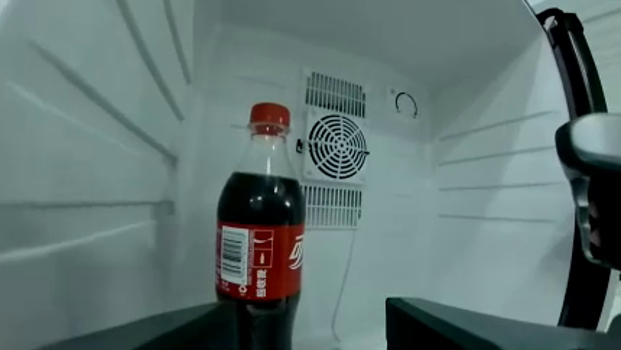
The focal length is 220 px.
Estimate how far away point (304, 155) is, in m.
0.262
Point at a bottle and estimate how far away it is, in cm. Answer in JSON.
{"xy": [260, 207], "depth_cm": 12.9}
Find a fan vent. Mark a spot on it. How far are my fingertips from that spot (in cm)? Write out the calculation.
Where the fingertips would meet: at (338, 298), depth ~ 11.0 cm
Fan vent: at (338, 148), depth ~ 27.4 cm
Forward = object depth - fingertip depth = 27.4 - 11.0 = 16.4 cm
Right of the fingertips ~ 1.1 cm
Down from the fingertips ~ -11.7 cm
Distance = sqrt(forward**2 + right**2 + down**2) = sqrt(16.4**2 + 1.1**2 + (-11.7)**2) = 20.2 cm
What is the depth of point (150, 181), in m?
0.130
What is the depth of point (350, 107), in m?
0.290
